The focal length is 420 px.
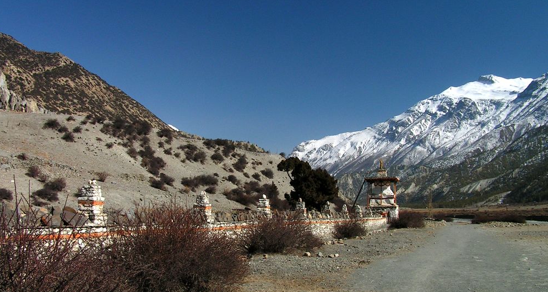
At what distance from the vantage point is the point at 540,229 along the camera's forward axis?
3338cm

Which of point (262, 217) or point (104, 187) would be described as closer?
point (262, 217)

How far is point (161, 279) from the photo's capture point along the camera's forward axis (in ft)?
24.0

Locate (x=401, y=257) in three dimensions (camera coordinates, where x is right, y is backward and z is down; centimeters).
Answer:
(483, -1582, 421)

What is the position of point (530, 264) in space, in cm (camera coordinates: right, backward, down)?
(807, -1317, 373)

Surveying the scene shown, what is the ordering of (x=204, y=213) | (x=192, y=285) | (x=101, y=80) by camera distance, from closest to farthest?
1. (x=192, y=285)
2. (x=204, y=213)
3. (x=101, y=80)

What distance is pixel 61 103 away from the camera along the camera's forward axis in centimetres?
5709

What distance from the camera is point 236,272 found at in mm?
8528

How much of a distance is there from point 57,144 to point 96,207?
2993 centimetres

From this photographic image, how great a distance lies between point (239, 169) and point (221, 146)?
683 cm

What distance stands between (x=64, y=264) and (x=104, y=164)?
32131 mm

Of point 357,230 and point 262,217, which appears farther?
point 357,230

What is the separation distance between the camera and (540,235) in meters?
27.1

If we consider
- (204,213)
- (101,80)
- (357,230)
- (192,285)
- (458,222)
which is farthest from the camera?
(101,80)

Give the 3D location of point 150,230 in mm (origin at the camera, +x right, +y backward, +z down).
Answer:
(-2201, -7456, 1497)

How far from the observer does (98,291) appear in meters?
5.05

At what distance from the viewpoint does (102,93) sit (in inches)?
2755

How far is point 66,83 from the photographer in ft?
210

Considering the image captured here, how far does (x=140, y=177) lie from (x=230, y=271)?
2848cm

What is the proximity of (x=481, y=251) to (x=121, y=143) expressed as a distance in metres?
34.0

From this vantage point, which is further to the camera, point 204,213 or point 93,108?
point 93,108

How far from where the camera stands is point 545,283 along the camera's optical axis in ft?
32.0

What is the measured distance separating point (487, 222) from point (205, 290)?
4850 centimetres
